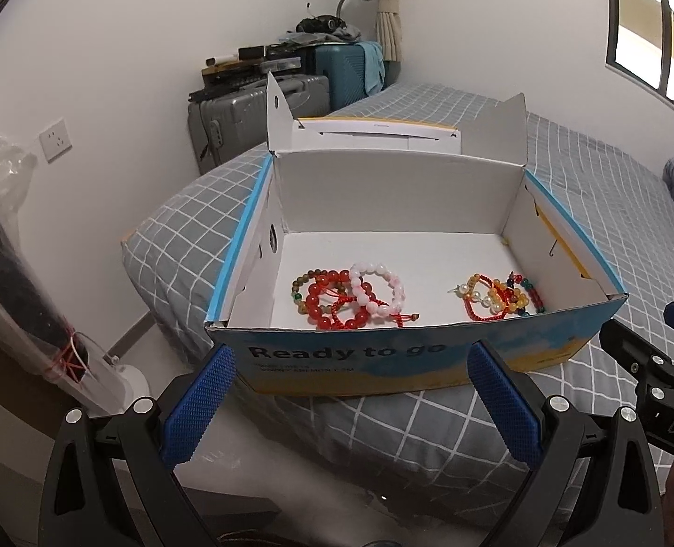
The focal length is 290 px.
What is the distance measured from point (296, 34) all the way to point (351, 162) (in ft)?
3.051

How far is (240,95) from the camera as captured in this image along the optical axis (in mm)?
654

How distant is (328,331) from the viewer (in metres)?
0.155

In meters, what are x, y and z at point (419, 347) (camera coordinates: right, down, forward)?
(0.052, 0.047, 0.174)

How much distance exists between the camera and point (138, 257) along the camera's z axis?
40.9cm

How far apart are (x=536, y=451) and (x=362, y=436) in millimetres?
226

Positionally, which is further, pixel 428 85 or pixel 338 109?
pixel 428 85

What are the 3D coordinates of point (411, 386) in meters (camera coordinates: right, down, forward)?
(0.063, 0.098, 0.230)

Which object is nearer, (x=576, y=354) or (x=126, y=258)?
(x=576, y=354)

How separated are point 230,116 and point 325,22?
62.1 cm

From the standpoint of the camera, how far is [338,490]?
2.001 feet

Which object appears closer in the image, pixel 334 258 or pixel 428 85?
pixel 334 258

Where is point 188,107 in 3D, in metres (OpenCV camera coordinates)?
(-0.490, -0.533, 0.735)

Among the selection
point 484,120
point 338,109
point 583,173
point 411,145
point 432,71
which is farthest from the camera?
point 432,71

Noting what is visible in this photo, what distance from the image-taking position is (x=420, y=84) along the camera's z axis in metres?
1.091

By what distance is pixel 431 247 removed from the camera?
1.233 feet

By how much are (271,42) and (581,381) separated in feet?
4.282

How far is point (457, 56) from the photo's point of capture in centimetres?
94.8

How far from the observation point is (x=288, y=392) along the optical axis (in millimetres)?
233

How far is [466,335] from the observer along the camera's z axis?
0.166 metres

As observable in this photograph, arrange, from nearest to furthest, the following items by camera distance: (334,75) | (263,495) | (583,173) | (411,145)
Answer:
1. (411,145)
2. (263,495)
3. (583,173)
4. (334,75)

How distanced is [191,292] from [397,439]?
298 mm

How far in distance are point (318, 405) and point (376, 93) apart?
125.9cm
